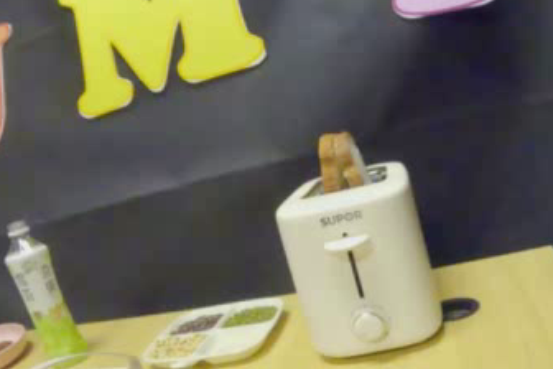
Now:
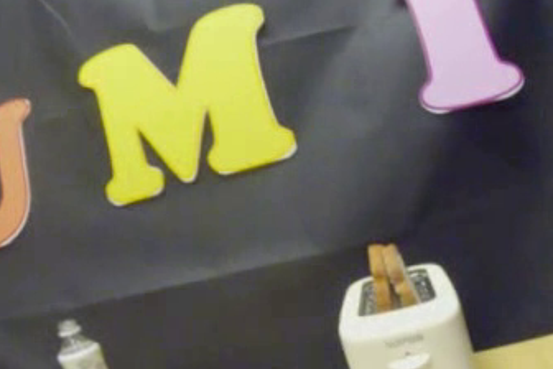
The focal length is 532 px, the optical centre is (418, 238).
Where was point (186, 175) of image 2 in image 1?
[156, 85]
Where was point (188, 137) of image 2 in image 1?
[159, 47]
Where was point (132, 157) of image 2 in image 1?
[104, 69]
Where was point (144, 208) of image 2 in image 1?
[113, 120]
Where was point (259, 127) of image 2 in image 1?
[229, 35]
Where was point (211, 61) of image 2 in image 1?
out of view
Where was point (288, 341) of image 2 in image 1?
[248, 255]
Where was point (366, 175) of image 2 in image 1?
[335, 81]
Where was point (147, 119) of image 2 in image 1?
[120, 32]
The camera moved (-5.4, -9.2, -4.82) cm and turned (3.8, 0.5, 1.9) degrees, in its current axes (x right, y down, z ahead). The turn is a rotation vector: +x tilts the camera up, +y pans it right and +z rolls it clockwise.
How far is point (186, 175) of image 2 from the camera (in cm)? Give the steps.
In image 1: (156, 85)
Lens distortion: too large to triangulate
Depth ≈ 76.3 cm
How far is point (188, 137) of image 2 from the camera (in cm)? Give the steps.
In image 1: (159, 47)
Lens distortion: too large to triangulate
Depth ≈ 75.7 cm
